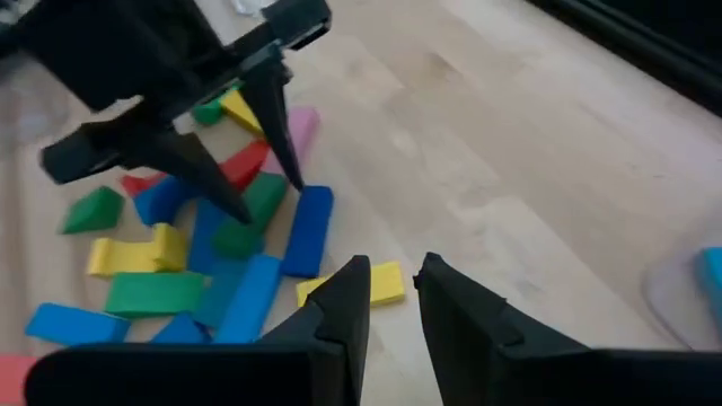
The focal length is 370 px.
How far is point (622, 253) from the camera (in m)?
0.238
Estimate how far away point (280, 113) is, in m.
0.214
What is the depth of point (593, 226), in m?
0.249
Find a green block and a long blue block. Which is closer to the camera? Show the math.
Green block: at (94, 212), depth ≈ 30.8 cm
Long blue block: at (239, 331), depth ≈ 24.6 cm
Compare the depths: 24.6 < 30.8
Answer: long blue block
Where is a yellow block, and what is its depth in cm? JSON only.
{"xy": [387, 281], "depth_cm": 24.3}
